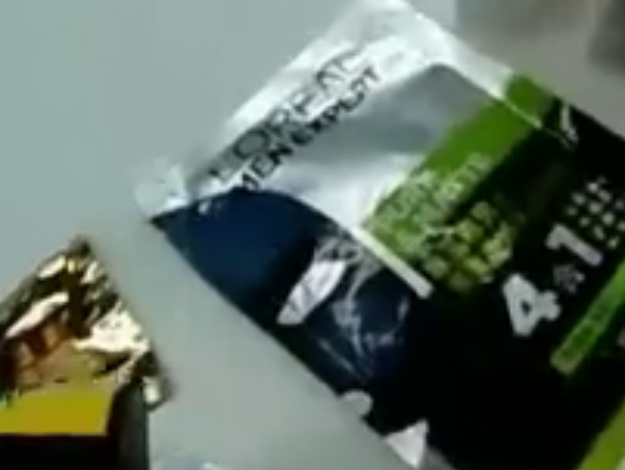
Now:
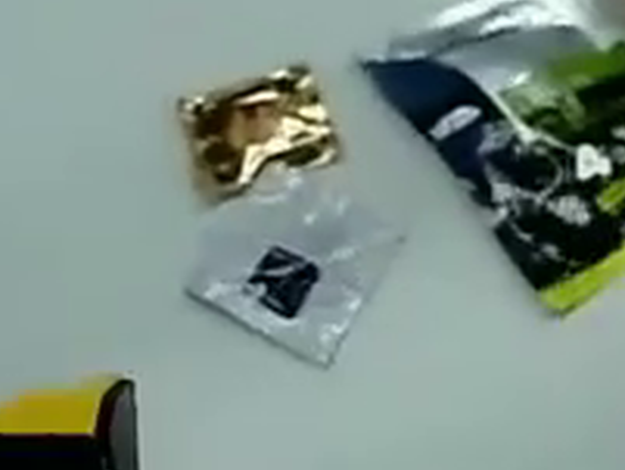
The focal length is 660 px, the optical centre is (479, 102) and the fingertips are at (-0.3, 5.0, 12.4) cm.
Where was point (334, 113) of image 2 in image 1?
[142, 316]
